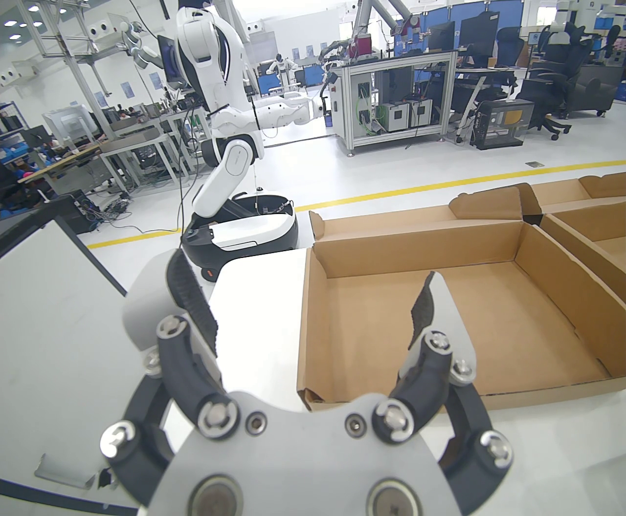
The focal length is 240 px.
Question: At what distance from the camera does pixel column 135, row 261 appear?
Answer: The distance between the lens and pixel column 135, row 261 is 6.5 ft.

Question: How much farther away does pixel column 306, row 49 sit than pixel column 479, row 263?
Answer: From the camera, pixel column 306, row 49 is more distant than pixel column 479, row 263 by 12.2 ft.

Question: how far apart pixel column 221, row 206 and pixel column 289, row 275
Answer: The real-world distance between pixel column 221, row 206 and pixel column 289, row 275 is approximately 3.7 ft.

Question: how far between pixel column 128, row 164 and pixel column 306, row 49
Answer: The direct distance between pixel column 128, row 164 and pixel column 306, row 49 works out to 12.1 ft.

